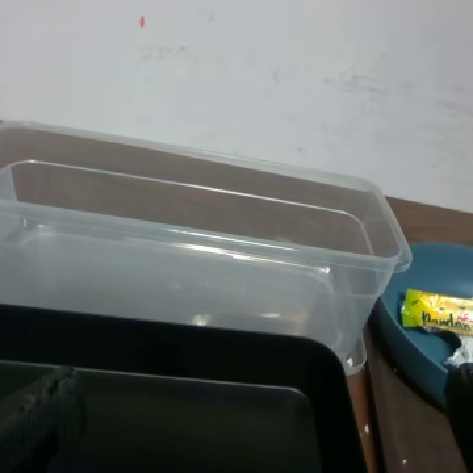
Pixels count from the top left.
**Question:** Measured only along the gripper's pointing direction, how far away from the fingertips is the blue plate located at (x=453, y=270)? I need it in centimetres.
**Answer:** 29.1

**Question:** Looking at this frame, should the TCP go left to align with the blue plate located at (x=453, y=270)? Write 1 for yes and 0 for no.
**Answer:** 0

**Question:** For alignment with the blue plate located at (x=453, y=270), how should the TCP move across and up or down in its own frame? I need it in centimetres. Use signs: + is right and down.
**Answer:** [18.7, 14.1]

